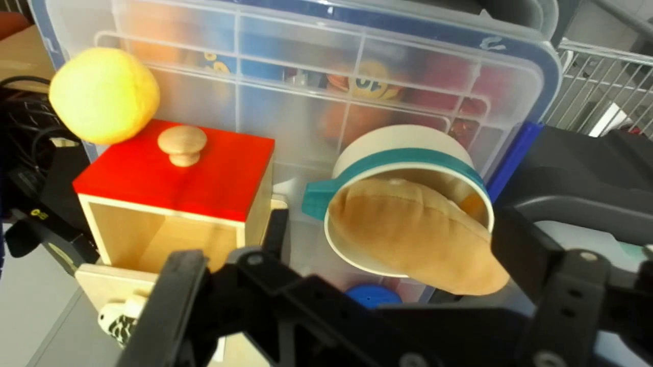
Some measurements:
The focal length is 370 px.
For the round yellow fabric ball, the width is 6.4 centimetres.
